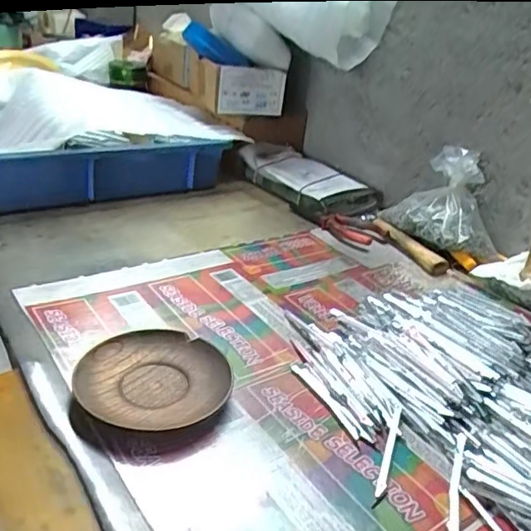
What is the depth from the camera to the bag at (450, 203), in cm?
70.6
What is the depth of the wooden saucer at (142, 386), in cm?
43.1
